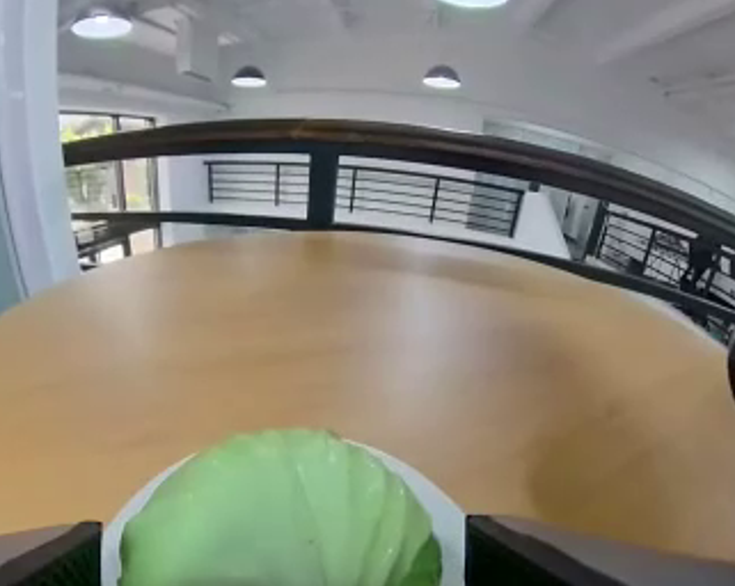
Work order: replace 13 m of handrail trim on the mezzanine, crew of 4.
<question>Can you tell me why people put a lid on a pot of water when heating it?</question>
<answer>A lid traps heat and steam, so the water boils sooner.</answer>
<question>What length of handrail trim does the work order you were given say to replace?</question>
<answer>13 m</answer>
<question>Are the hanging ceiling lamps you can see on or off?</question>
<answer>Switched on</answer>
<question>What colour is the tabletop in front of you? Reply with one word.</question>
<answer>Tan</answer>
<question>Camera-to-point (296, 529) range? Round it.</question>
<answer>Approximately 8 cm</answer>
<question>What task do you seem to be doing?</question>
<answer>I seem to be handling a rounded green item in a white dish at a table.</answer>
